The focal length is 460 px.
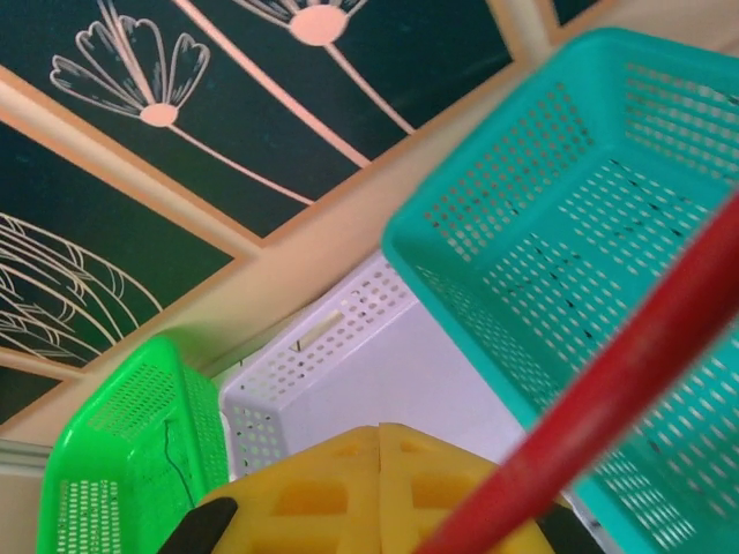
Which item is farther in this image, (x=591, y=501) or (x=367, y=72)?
(x=367, y=72)

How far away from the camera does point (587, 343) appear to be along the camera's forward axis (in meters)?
0.374

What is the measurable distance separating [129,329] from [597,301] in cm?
54.0

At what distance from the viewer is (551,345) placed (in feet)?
1.277

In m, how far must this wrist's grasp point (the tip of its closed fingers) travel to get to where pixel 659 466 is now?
0.311

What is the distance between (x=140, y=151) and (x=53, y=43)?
0.318 ft

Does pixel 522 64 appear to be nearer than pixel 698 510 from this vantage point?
No

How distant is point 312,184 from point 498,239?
19.4 centimetres

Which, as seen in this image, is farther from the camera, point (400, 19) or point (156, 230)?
point (156, 230)

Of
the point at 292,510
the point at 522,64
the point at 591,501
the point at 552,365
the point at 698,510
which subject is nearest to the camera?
the point at 292,510

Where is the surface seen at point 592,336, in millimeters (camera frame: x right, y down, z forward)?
(184, 45, 373)

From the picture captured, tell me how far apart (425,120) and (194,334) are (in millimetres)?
411

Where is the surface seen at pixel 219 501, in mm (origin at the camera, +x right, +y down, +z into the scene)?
(-21, 30, 63)

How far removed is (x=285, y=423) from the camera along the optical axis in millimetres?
520

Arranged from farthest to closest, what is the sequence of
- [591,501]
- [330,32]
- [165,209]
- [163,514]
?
[163,514], [165,209], [330,32], [591,501]

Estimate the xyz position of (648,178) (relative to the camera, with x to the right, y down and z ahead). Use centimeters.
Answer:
(24.8, -9.2, 40.1)

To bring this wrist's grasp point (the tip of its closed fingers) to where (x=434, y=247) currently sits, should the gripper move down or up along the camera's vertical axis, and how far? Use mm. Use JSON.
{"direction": "up", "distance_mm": 67}

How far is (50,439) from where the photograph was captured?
767 millimetres

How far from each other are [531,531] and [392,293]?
16.43 inches

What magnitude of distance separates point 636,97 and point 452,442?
0.332 meters

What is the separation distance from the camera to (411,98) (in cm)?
41.0

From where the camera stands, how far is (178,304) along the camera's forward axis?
56.3cm

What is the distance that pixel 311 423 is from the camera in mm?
500

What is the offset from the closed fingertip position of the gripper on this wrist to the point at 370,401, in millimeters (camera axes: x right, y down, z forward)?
(-1, 88, 377)

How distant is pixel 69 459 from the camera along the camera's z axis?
1.977ft

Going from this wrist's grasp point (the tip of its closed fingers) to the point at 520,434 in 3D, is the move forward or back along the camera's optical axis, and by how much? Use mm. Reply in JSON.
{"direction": "forward", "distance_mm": 280}

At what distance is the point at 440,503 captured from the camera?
7.0 cm
